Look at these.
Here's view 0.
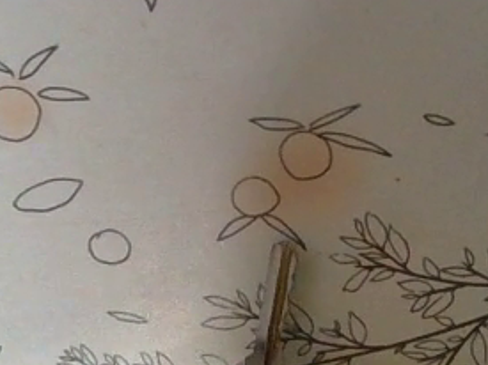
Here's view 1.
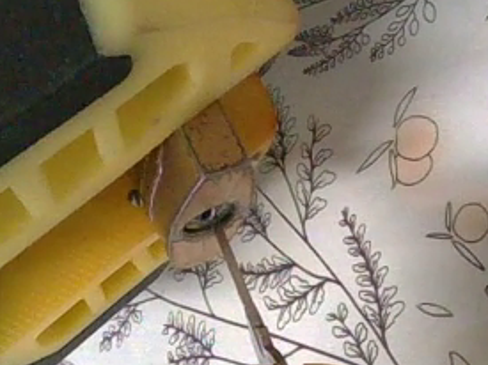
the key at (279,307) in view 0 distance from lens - 96 millimeters.
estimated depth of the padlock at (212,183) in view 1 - 92 millimeters.
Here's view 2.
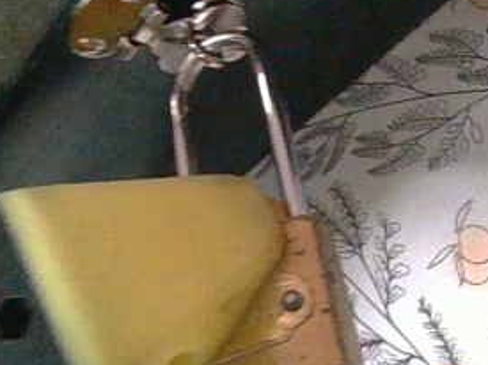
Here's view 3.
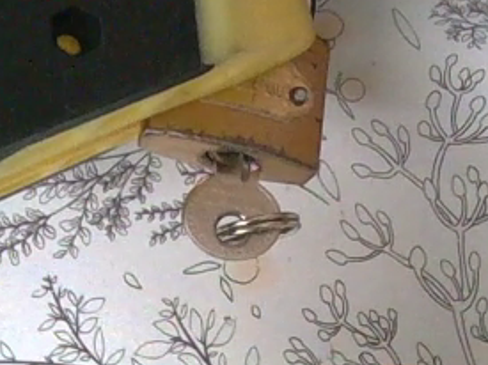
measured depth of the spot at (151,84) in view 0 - 89 millimeters.
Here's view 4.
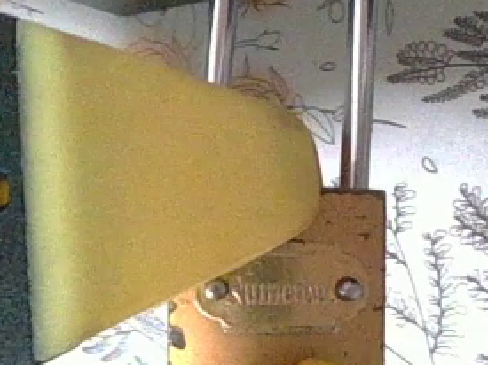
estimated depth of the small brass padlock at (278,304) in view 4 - 93 millimeters.
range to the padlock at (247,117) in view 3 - 111 millimeters.
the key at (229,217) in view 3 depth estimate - 116 millimeters.
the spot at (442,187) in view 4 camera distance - 148 millimeters.
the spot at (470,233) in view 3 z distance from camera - 171 millimeters.
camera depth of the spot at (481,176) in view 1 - 115 millimeters.
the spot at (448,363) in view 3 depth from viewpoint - 164 millimeters.
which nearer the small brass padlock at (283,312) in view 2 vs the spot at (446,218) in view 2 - The small brass padlock at (283,312) in view 2.
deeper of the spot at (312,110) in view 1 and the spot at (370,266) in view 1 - The spot at (312,110) in view 1.
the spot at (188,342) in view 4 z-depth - 94 millimeters.
